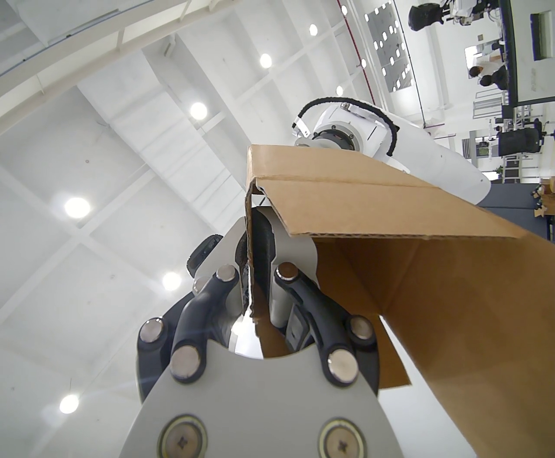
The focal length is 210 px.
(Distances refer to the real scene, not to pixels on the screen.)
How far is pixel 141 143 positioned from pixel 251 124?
2.33 metres

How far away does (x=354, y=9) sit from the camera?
241.28 inches

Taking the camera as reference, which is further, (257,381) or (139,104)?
(139,104)

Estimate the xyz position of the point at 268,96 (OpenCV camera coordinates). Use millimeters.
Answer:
(-6, -3000, 4832)

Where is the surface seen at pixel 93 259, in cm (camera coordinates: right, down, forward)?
(-257.7, 52.6, 301.0)

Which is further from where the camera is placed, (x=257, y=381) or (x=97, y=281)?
(x=97, y=281)

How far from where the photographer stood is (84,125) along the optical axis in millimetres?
2933

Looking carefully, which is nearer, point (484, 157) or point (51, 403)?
point (51, 403)

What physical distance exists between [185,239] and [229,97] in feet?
9.43

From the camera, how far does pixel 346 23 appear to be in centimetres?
638.4

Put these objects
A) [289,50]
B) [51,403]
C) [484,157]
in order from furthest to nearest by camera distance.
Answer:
[484,157] → [289,50] → [51,403]

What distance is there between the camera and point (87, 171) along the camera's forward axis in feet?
9.79

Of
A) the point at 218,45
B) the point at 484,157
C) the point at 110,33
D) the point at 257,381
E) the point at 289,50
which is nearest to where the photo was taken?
the point at 257,381

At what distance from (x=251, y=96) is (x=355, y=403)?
5.34m

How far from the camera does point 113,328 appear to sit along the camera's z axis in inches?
127.26

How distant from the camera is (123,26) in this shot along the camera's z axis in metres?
2.59

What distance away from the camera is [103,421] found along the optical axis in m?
3.27

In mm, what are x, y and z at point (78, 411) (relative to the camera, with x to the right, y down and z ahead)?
(-3078, 3071, 3062)

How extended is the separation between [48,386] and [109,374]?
82.9 centimetres

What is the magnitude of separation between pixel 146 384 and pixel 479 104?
959.7 cm

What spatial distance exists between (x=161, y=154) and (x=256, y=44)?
358.7cm

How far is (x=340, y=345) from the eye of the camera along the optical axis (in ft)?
0.22

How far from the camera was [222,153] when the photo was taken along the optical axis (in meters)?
4.25
